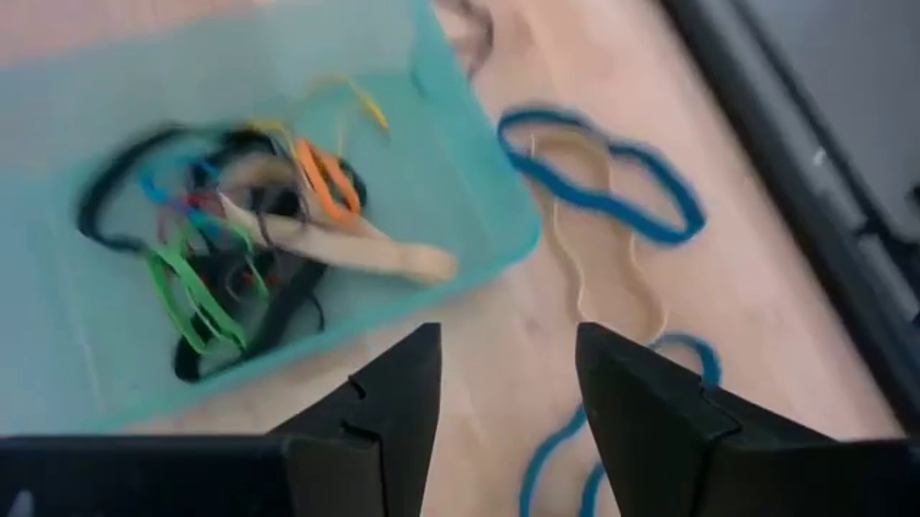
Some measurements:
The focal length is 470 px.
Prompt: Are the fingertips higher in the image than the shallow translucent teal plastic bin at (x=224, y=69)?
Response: No.

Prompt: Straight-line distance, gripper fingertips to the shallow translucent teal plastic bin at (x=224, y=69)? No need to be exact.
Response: Distance from the claw tips to the shallow translucent teal plastic bin is estimated at 31 cm.

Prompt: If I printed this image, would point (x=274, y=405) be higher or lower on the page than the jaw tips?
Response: In the image, point (x=274, y=405) appears lower than the jaw tips.

